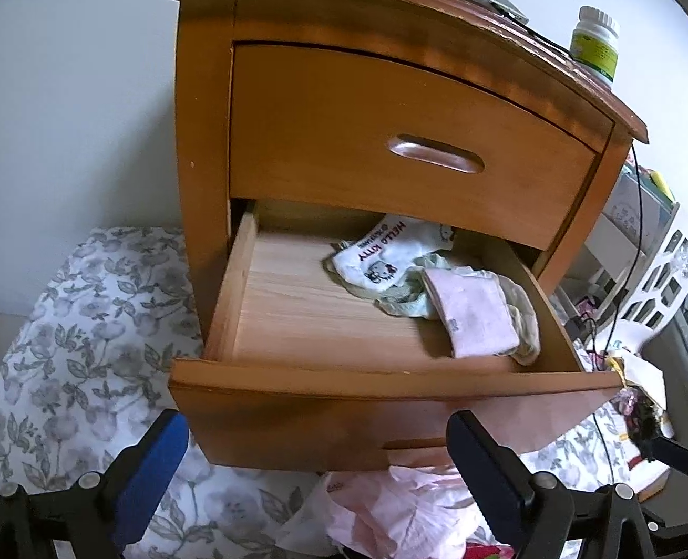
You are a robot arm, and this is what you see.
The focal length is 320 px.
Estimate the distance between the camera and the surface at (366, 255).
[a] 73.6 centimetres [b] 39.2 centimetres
b
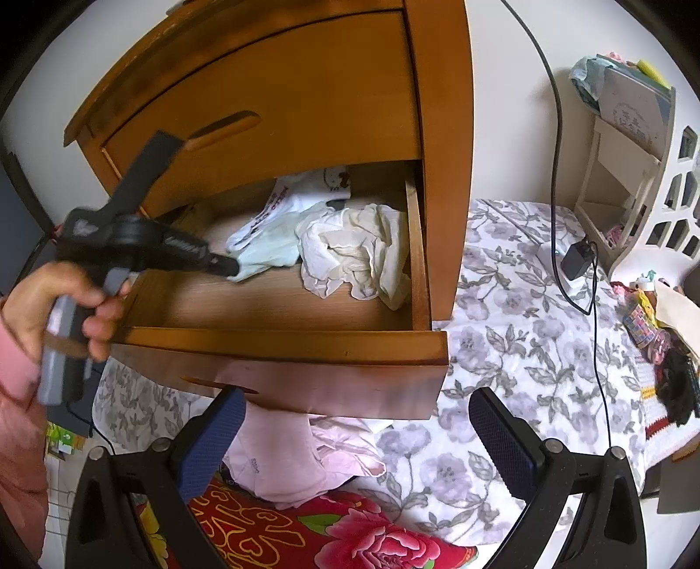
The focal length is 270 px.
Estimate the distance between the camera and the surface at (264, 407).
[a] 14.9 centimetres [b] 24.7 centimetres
b
